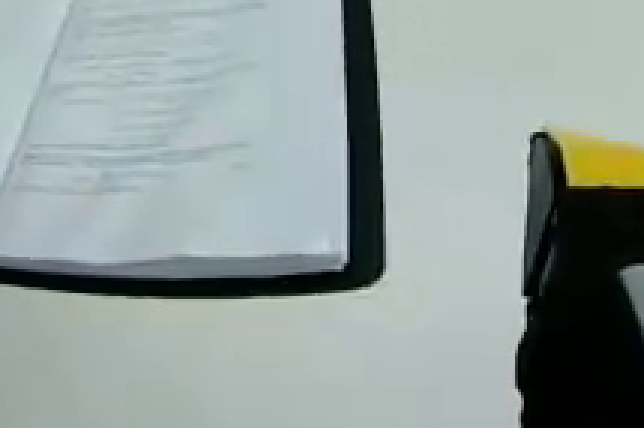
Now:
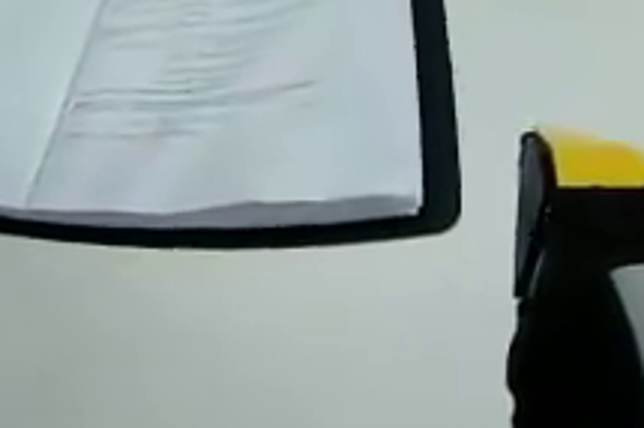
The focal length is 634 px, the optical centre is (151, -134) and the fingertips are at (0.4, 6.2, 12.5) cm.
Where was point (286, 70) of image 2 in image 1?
[223, 130]
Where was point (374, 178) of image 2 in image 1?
[302, 238]
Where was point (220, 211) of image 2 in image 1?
[157, 263]
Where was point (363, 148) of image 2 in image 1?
[292, 208]
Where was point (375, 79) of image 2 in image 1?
[307, 141]
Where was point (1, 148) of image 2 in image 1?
out of view
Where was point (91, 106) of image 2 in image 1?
[38, 158]
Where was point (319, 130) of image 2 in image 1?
[252, 189]
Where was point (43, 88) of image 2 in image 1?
out of view
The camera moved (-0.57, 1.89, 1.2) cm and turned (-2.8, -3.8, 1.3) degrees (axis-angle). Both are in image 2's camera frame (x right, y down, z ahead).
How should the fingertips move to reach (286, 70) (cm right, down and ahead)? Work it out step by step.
Match in image 1: (223, 130)
Lens distortion: too large to triangulate
Depth ≈ 28.3 cm
Right of the camera ≈ 6.4 cm
Down from the camera ≈ 9.6 cm
From the fingertips = (right, down, depth) − fingertips = (6.4, 9.6, 28.3) − (0.4, 6.2, 12.5) = (6.0, 3.4, 15.8) cm
Would closing now pinch that exact spot? no
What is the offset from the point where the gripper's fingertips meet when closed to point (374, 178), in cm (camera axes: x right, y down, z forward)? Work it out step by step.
Match in image 1: (302, 238)
Lens distortion: too large to triangulate
Depth ≈ 21.2 cm
Right of the camera ≈ 8.6 cm
Down from the camera ≈ 12.0 cm
From the fingertips = (right, down, depth) − fingertips = (8.6, 12.0, 21.2) − (0.4, 6.2, 12.5) = (8.2, 5.8, 8.7) cm
Would closing now pinch that exact spot? no
